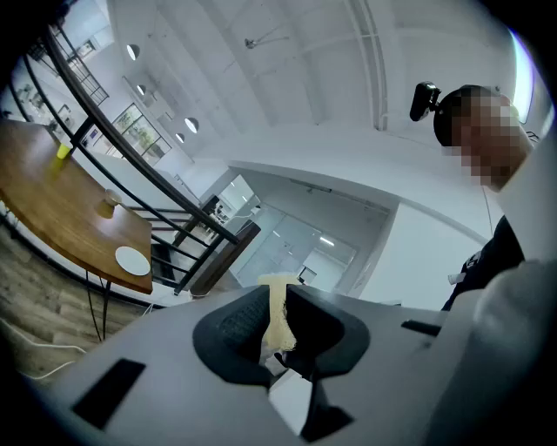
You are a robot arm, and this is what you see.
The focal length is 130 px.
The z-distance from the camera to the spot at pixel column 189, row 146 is 4.70 m.
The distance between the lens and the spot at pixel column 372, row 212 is 3.12 m.
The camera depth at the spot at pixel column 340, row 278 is 2.74 m.
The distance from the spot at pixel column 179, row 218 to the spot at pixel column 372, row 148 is 3.40 m.
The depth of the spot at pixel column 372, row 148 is 1.38 m.
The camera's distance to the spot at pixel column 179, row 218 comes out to 2.24 m.
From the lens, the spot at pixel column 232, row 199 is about 4.44 m away.
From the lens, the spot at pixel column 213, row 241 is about 1.29 m away.
